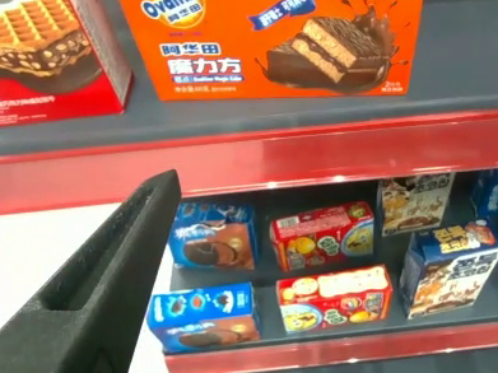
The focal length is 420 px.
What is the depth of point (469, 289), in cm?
57.5
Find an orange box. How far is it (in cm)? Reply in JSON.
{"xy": [270, 36], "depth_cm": 24.9}
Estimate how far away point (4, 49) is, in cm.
23.8
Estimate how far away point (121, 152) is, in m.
0.265
